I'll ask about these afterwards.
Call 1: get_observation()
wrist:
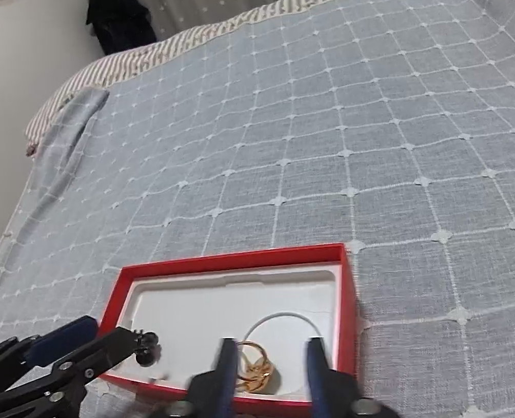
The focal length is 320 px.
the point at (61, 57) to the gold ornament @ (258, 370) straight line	102.5 inches
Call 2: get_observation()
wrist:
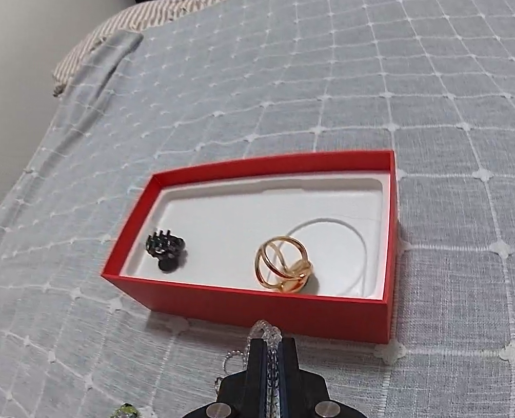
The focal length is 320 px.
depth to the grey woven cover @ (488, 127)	9.2 inches
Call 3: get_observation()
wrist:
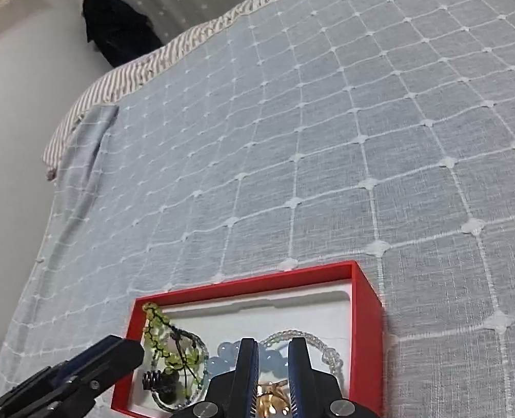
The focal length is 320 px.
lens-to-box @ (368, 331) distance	5.6 inches
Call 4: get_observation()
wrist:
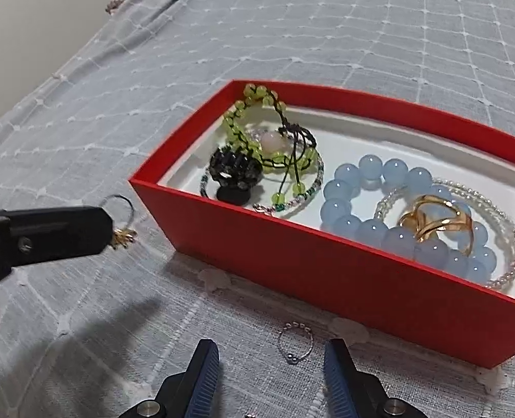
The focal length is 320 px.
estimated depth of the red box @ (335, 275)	4.2 inches
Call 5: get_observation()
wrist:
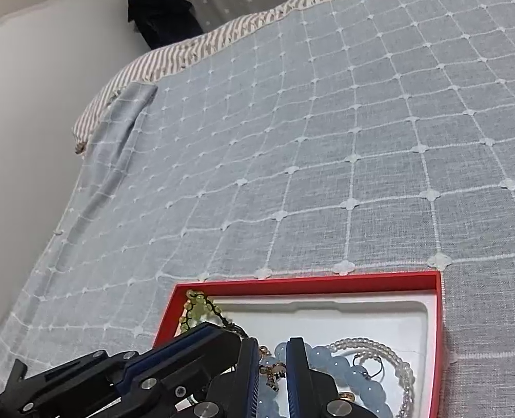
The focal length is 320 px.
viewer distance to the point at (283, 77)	24.4 inches
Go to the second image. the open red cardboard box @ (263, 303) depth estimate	5.7 inches
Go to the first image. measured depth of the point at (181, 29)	90.0 inches
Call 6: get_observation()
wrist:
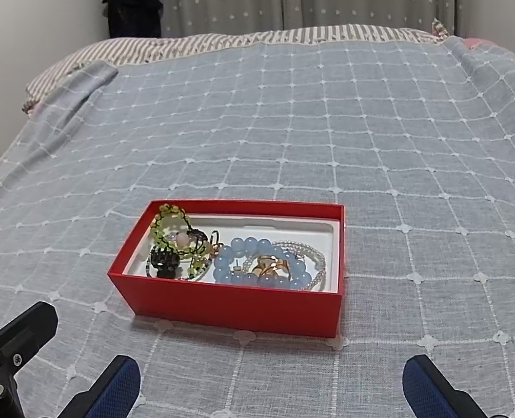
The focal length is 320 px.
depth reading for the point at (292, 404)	7.0 inches
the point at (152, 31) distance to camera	92.8 inches
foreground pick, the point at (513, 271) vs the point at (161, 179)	the point at (513, 271)
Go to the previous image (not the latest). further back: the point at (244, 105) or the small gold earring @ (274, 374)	the point at (244, 105)
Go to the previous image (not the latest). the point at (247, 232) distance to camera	12.8 inches
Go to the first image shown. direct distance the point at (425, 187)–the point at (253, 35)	24.8 inches
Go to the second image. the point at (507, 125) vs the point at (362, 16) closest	the point at (507, 125)
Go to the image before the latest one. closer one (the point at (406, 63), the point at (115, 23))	the point at (406, 63)
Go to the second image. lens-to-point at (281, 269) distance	6.6 inches
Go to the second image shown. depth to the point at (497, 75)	11.4 inches
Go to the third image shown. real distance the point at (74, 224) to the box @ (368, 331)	31.2 inches
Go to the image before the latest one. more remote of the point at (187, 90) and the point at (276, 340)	the point at (187, 90)
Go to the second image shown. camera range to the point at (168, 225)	9.0 inches
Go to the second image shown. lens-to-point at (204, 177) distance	9.0 inches
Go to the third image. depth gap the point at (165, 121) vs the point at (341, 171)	18.5 inches
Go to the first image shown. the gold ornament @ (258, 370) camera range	6.1 inches
